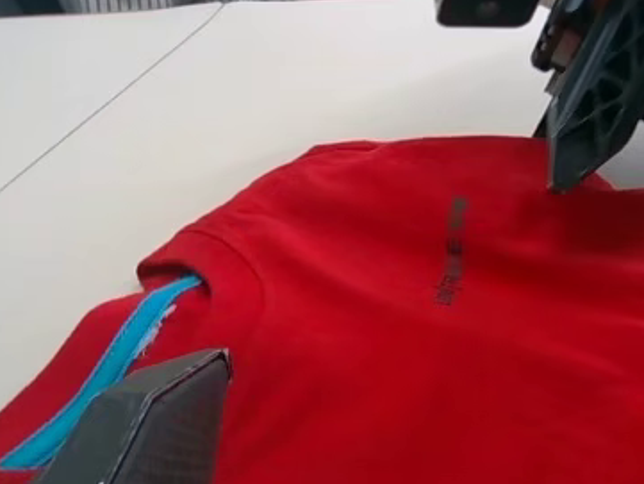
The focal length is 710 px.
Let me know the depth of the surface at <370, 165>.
30.7 cm.
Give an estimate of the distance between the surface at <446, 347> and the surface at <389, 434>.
3.8 cm.
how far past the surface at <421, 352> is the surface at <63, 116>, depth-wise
29.5 cm.
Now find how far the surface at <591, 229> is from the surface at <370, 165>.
9.8 cm.
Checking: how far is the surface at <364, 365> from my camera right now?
21.2 cm.
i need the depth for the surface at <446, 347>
21.4 cm.
